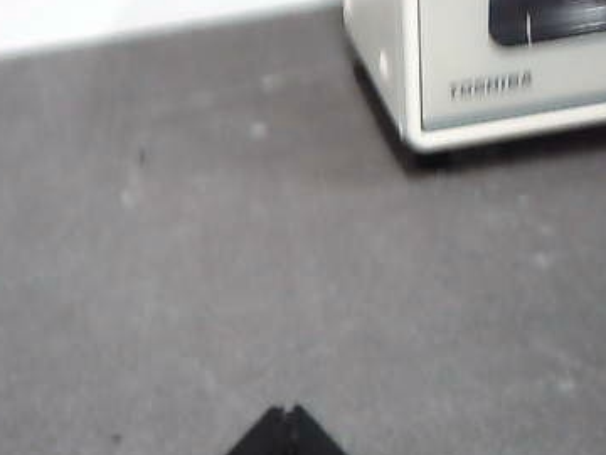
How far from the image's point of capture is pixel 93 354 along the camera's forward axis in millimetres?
319

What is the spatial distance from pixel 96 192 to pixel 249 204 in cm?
9.7

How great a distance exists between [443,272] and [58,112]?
0.34 metres

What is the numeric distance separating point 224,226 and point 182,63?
0.26 meters

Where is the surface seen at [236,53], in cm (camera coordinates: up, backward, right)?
(13.9, -62.0, -5.3)

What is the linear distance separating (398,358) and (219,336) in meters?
0.08

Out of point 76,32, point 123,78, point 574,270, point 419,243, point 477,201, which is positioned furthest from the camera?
point 76,32

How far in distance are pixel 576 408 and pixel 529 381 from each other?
0.02m

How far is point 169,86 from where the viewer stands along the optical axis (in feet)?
1.89

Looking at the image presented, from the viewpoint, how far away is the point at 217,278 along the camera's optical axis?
357 mm

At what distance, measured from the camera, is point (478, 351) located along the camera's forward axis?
0.970 ft

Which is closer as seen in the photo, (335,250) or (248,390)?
(248,390)

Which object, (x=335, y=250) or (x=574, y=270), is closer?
(x=574, y=270)

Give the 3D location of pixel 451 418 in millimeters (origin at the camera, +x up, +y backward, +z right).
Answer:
(-67, -267, 53)

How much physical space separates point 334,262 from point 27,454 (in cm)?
15.7

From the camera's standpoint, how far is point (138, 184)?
447 mm

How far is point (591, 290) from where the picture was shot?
0.32m

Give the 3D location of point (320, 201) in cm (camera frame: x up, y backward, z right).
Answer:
(1.4, -40.8, 0.9)

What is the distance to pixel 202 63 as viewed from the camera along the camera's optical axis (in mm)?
611

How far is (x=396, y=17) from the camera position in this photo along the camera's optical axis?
367mm

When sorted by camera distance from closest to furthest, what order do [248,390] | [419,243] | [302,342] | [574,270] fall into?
[248,390], [302,342], [574,270], [419,243]

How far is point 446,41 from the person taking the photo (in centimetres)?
36.1

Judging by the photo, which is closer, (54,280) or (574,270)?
(574,270)
